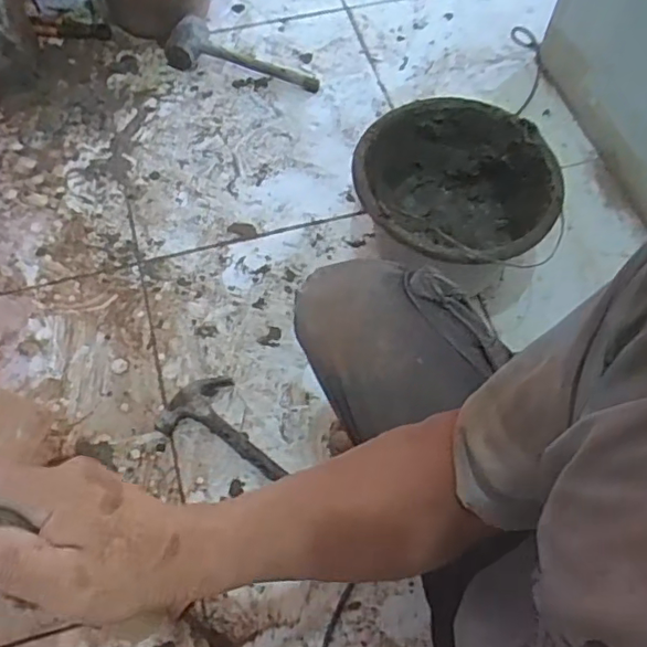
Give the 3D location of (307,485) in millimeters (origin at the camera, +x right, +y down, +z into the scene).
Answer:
(-9, 95, 369)

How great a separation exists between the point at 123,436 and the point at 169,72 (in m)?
0.72

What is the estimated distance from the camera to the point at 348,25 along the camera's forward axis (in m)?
1.25

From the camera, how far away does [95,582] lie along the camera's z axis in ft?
0.93

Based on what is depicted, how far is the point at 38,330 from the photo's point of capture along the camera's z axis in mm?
957

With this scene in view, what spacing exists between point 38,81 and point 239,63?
370 millimetres

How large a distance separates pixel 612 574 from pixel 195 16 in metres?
1.24

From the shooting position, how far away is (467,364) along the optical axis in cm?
49.7

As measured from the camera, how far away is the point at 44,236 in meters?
1.03

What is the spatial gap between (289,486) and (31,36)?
3.910 feet

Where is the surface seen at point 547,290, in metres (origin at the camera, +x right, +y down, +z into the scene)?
(0.350, -0.051, 0.988)

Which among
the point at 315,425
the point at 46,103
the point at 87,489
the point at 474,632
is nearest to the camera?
the point at 87,489

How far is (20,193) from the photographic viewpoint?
42.24 inches

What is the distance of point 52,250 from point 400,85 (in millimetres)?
687

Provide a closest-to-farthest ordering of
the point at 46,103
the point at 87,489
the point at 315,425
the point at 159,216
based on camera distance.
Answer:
the point at 87,489, the point at 315,425, the point at 159,216, the point at 46,103

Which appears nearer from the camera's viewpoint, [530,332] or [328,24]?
[530,332]

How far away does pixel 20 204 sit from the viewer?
3.489 feet

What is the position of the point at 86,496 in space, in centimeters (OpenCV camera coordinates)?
(-11.1, 8.1, 29.6)

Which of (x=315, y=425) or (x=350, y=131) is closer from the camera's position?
(x=315, y=425)

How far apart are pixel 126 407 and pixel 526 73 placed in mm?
953

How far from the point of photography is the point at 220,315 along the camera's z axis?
0.96 m

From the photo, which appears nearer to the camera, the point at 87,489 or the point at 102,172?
the point at 87,489

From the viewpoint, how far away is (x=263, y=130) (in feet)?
3.76
